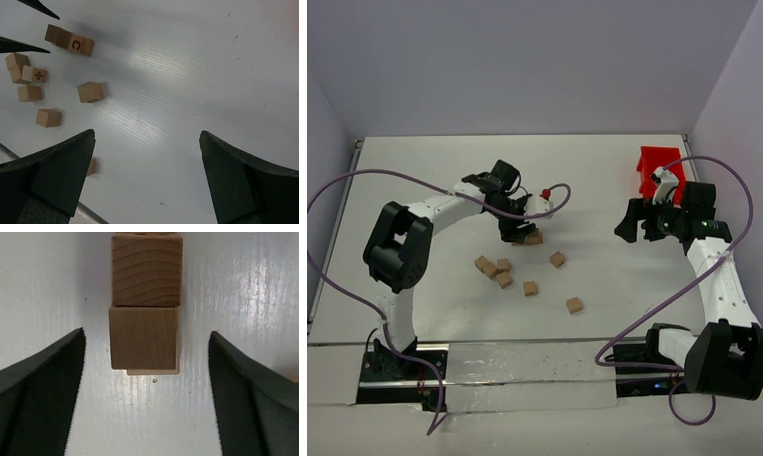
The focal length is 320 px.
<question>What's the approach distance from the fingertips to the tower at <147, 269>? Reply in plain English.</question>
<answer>1.3cm more.</answer>
